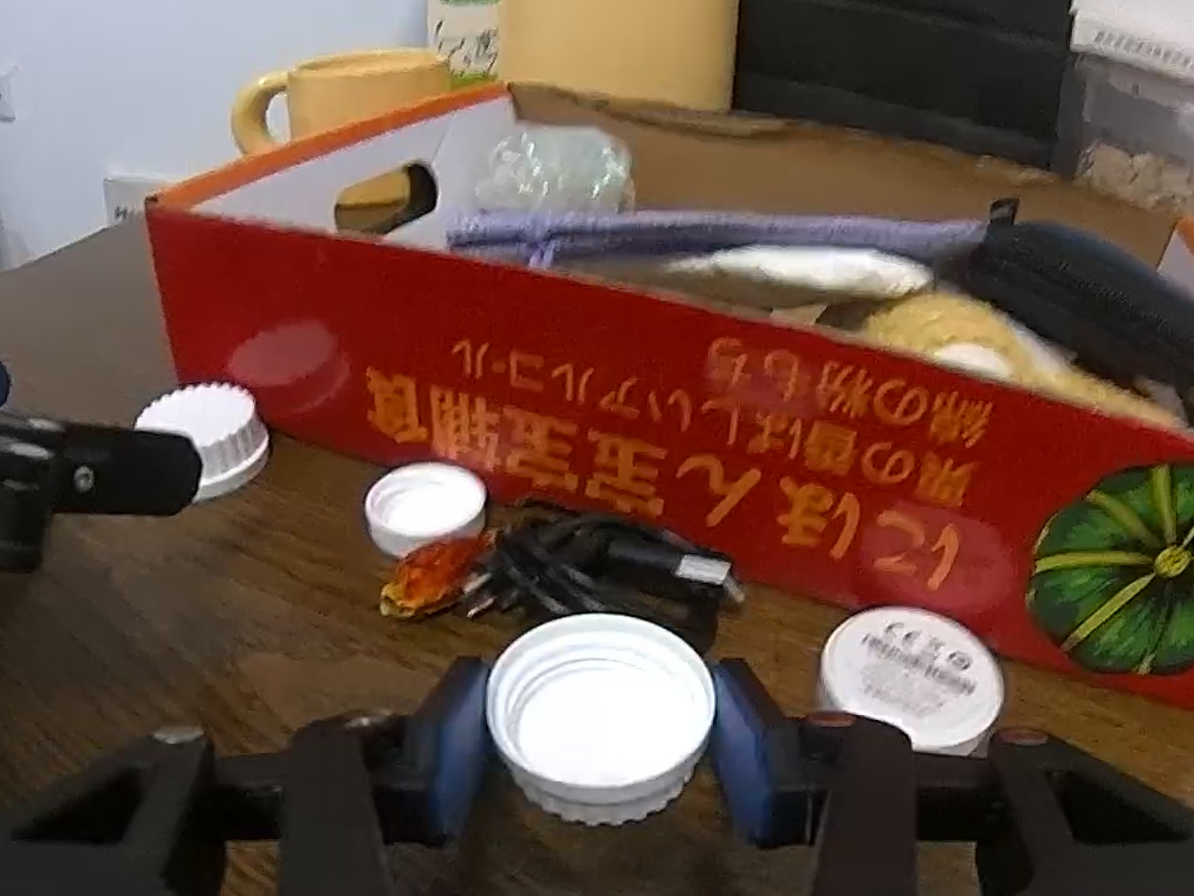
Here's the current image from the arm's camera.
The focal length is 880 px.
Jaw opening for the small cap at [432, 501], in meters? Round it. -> approx. 0.03m
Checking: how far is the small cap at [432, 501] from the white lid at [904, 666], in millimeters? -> approx. 120mm
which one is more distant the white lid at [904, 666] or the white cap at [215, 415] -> the white cap
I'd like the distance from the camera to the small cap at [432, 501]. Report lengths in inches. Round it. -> approx. 9in
